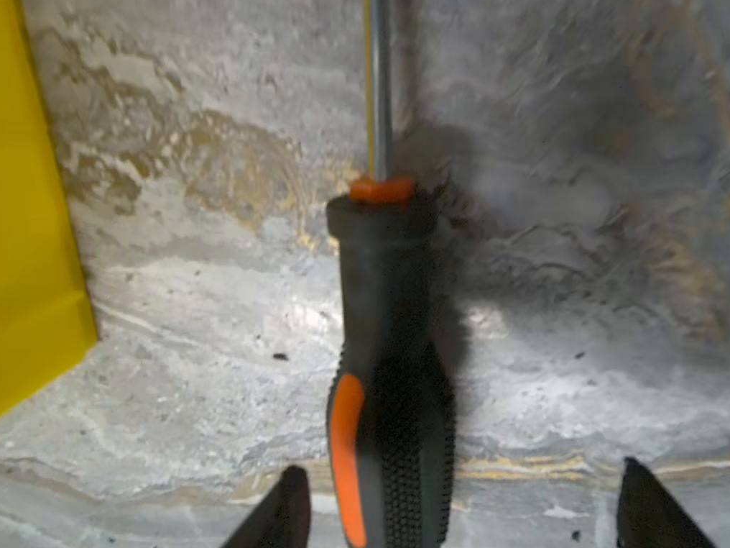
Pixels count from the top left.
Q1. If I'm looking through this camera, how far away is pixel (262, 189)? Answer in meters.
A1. Approximately 0.133 metres.

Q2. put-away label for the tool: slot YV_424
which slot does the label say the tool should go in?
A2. the label says it goes in slot YV_424.

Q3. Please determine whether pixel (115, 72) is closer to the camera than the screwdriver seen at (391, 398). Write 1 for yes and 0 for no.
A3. 0

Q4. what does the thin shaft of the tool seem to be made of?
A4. shiny metal

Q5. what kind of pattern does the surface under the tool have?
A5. marbled swirls and veins

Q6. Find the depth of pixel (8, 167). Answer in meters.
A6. Approximately 0.142 metres.

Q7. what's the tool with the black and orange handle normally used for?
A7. turning screws

